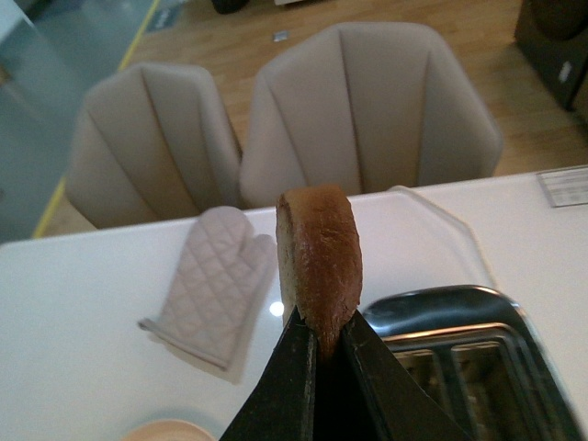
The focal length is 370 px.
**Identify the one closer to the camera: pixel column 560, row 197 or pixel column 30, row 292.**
pixel column 560, row 197

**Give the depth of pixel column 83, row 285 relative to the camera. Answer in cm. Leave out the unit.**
67.5

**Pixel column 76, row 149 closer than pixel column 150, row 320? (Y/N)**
N

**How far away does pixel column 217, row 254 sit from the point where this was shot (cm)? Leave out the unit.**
61.0

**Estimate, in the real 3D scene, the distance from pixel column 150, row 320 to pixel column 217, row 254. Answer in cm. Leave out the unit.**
14.5

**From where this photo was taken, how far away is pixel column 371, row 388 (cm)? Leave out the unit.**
6.7

